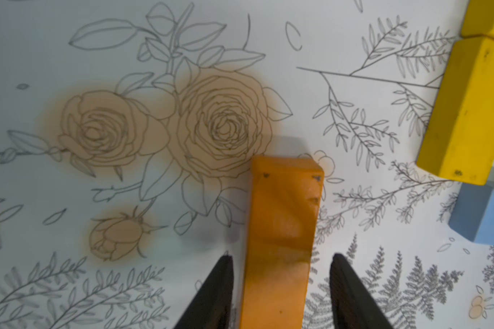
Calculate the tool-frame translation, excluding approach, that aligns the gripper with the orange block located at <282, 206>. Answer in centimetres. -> Right: 0.2 centimetres, up: 2.2 centimetres.
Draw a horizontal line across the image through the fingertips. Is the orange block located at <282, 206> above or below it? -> Above.
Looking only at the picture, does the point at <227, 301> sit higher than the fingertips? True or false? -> False.
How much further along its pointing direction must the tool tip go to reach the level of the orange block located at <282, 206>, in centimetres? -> 0.8 centimetres.
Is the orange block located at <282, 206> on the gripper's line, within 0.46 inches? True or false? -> False.
